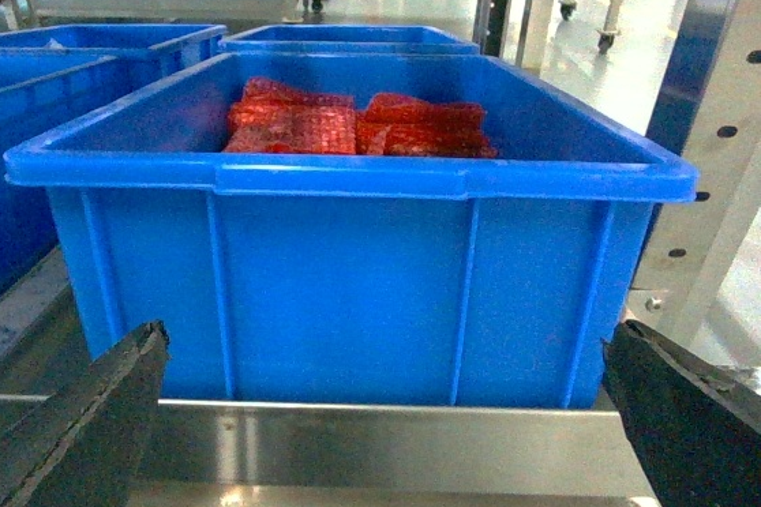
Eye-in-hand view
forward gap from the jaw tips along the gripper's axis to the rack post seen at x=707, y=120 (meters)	0.275
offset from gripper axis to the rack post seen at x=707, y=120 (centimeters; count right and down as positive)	[23.5, 5.9]
